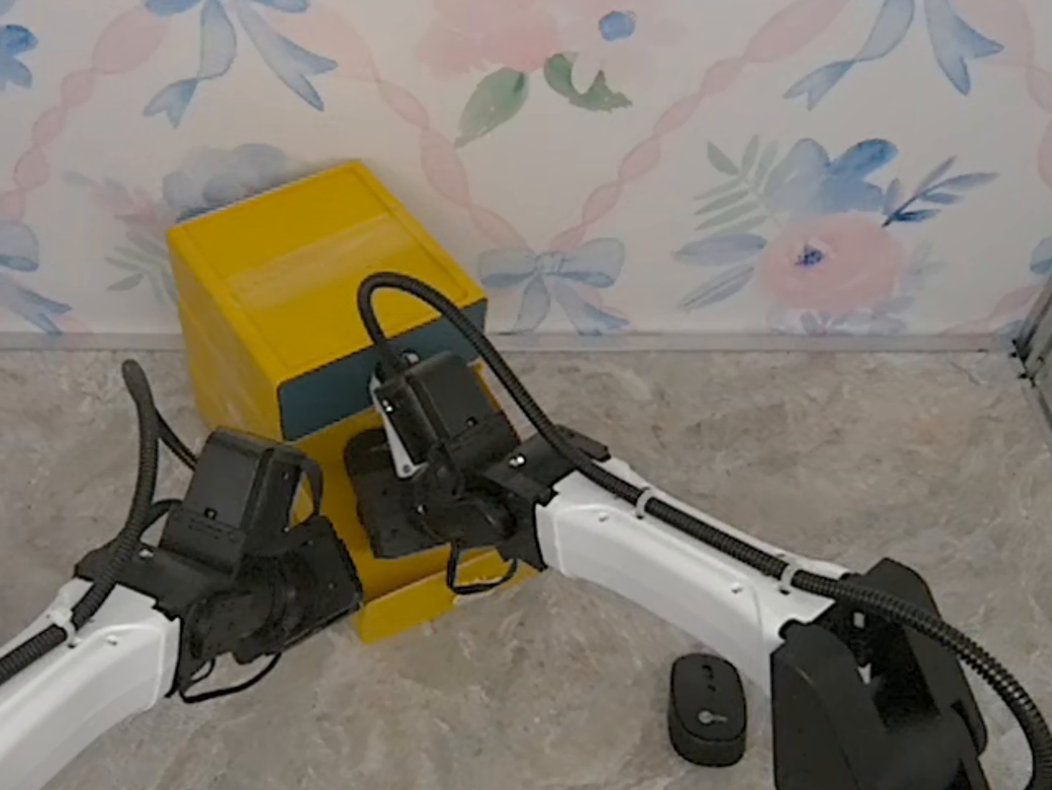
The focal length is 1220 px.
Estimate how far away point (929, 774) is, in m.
0.597
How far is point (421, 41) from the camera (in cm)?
102.8
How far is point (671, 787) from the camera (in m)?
0.940
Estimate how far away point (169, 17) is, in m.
1.009
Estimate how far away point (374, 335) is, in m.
0.865
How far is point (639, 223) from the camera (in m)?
1.166
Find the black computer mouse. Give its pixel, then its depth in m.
(708, 692), 0.967 m
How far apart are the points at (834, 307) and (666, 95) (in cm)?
32.3
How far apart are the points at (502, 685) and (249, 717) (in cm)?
20.5
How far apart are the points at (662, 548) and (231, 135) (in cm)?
61.6
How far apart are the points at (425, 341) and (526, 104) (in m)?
0.274
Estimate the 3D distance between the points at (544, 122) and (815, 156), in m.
0.251
